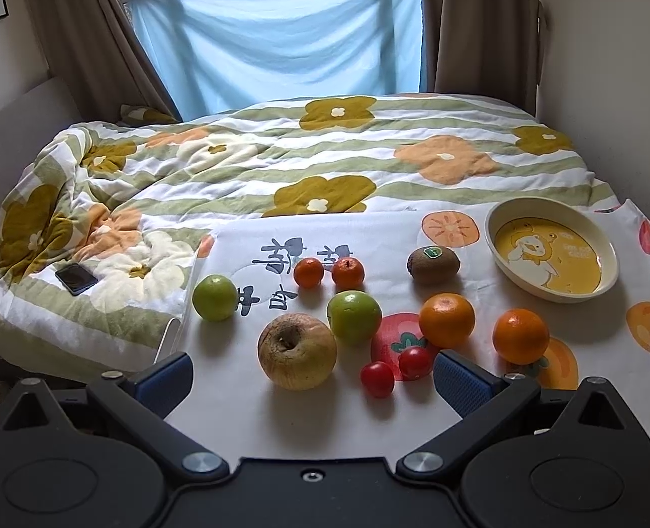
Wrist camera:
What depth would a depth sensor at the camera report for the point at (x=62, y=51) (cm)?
121
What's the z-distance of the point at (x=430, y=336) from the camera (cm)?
36
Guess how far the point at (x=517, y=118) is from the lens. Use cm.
121
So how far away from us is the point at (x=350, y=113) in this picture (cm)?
126
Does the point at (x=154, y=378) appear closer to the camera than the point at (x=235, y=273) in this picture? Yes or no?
yes
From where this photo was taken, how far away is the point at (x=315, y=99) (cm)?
137
